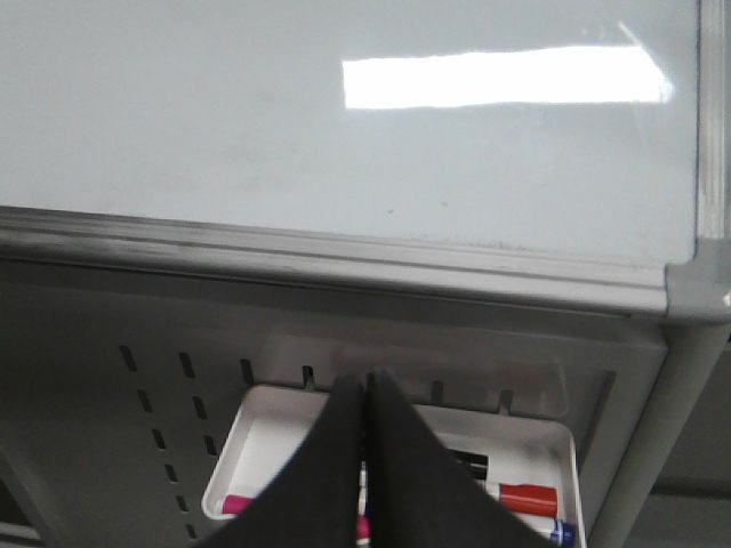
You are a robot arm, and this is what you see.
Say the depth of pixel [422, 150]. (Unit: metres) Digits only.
0.240
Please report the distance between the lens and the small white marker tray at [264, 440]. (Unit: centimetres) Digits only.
34.8
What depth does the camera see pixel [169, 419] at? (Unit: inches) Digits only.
15.5
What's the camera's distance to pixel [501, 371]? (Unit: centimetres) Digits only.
32.7
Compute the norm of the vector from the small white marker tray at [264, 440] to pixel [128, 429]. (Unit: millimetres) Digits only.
123
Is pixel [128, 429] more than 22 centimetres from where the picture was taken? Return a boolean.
True
